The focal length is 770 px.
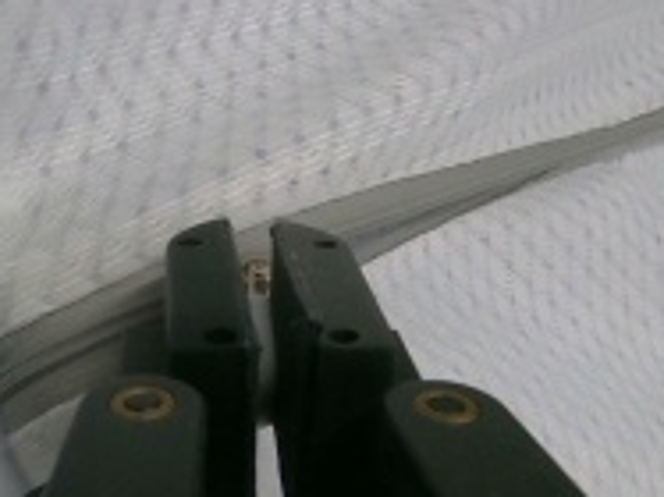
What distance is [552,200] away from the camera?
0.681ft

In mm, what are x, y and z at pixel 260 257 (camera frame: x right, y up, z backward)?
(-13, -2, -139)

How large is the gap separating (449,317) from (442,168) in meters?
0.035

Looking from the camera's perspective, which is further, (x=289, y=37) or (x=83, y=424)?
(x=289, y=37)

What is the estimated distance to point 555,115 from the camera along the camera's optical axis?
0.221 meters

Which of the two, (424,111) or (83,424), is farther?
(424,111)

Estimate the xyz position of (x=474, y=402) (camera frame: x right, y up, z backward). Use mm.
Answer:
(14, -16, -79)

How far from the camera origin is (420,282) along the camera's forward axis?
173mm

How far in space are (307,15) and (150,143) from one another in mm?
53

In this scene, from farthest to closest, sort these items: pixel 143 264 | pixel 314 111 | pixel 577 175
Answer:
pixel 577 175
pixel 314 111
pixel 143 264

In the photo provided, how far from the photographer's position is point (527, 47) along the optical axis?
22.0 cm

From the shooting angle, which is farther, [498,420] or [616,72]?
[616,72]

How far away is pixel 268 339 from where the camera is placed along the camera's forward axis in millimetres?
106

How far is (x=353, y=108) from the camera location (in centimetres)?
17.4

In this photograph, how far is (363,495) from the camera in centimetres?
8.6

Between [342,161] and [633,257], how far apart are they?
0.097 meters

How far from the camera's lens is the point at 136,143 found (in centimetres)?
13.7

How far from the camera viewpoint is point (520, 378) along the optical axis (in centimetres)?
18.4

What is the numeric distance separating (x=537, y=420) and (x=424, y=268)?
0.148ft

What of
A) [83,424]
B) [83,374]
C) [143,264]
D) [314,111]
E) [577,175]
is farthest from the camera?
[577,175]

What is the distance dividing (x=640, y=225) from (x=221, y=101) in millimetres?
132

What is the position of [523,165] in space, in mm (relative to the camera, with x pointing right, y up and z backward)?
(47, 20, -205)
